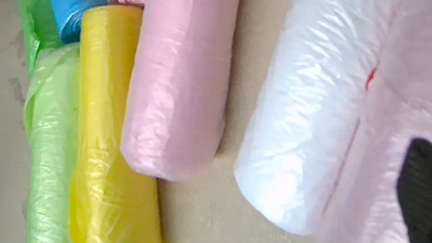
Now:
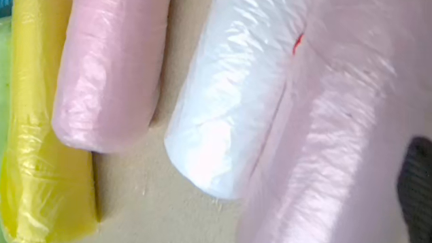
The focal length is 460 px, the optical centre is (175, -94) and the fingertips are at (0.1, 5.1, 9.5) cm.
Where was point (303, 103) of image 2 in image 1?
[379, 140]
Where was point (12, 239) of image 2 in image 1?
out of view
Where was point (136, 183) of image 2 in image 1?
[201, 213]
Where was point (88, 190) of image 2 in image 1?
[153, 217]
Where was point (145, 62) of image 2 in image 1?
[211, 91]
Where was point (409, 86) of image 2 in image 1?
out of view
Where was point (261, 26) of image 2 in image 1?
[332, 61]
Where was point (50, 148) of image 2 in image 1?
[118, 174]
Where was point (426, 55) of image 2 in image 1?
out of view
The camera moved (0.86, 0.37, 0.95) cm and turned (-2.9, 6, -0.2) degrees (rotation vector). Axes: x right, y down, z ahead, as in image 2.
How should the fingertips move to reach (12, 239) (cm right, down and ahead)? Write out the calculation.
Same point in image 1: out of view, so can't triangulate
Depth ≈ 23.8 cm
Right of the camera ≈ -8.4 cm
Down from the camera ≈ 16.1 cm
From the fingertips = (right, down, depth) - fingertips = (-8.4, 16.1, 23.8) - (0.1, 5.1, 9.5) = (-8.5, 11.0, 14.3) cm
Between the fingers? no
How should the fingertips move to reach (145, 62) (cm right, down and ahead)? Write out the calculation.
Same point in image 1: (211, 91)
Lens distortion: small
Corrected for the turn = (211, 91) rotated by (2.9, -6, 0.2) degrees = (162, 64)
Shift in x = 162 - 145 = 17 px
Pixels from centre = 162 - 175 = -13 px
Depth = (focal length · move right - pixels from centre · move ahead) / shift = (460 · 0.86 - (-13) · 0.95) / 17 = (395.6 - (-12.35)) / 17 = 407.95 / 17 = 24.0 cm
Right of the camera ≈ -1.6 cm
Down from the camera ≈ 7.6 cm
From the fingertips = (right, down, depth) - fingertips = (-1.6, 7.6, 24.0) - (0.1, 5.1, 9.5) = (-1.7, 2.5, 14.5) cm
Between the fingers? no
